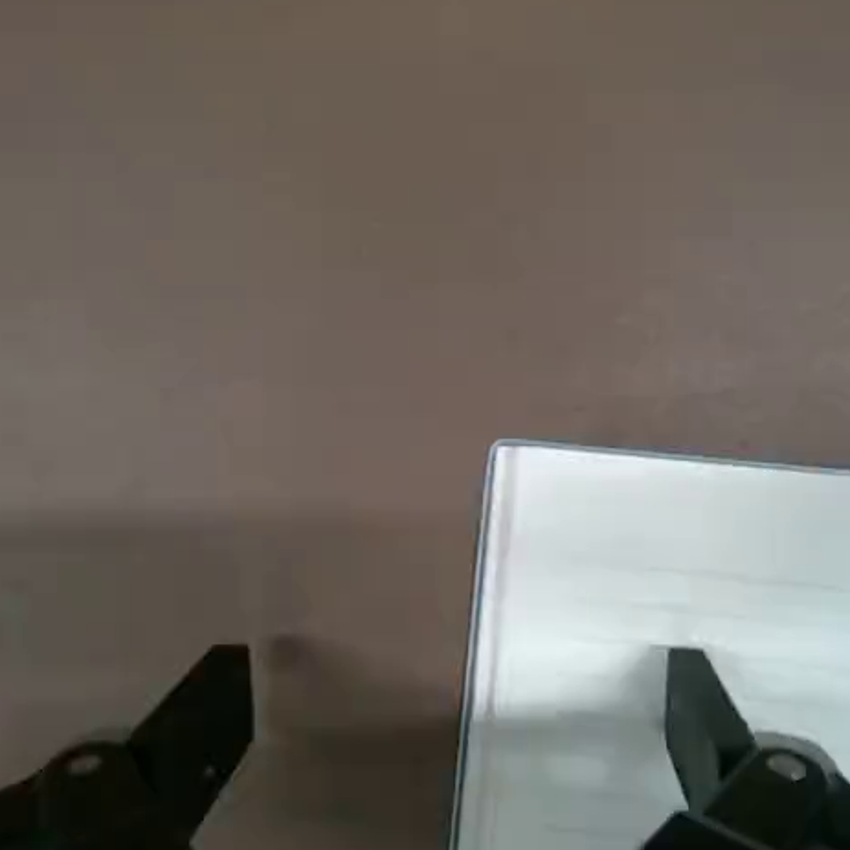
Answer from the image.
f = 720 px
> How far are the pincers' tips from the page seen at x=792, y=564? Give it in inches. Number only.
2.9
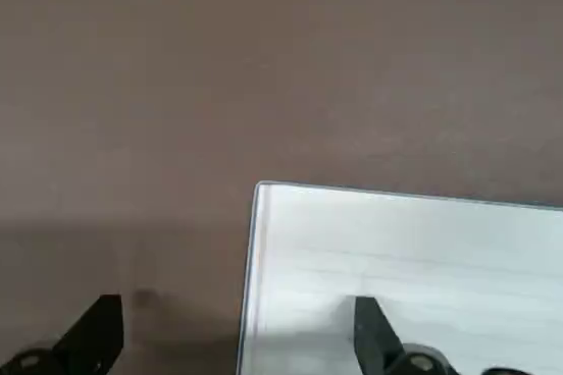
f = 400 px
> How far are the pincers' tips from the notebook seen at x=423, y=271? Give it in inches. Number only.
2.8
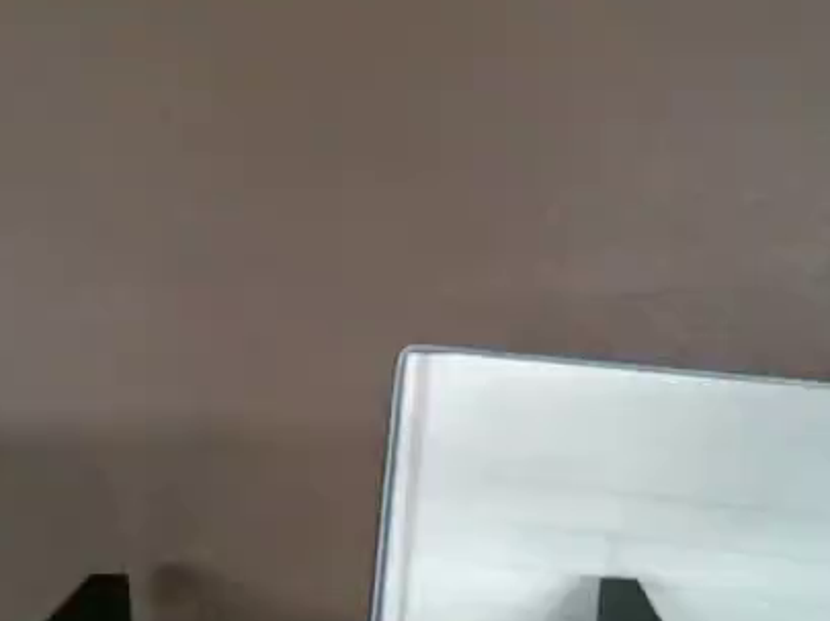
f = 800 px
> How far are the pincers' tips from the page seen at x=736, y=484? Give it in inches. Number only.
2.9
